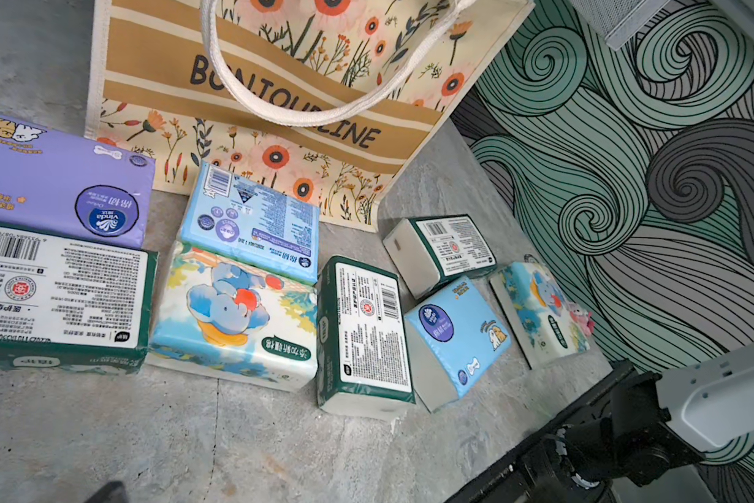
To shift a zoomed-in viewing window from the purple pack near x=33, y=176 over to the light blue pack near x=246, y=222, would the window move left or right? right
If this photo were mirrored left-to-right, would the light blue pack near x=246, y=222 then appear to the left of the purple pack near x=33, y=176? yes
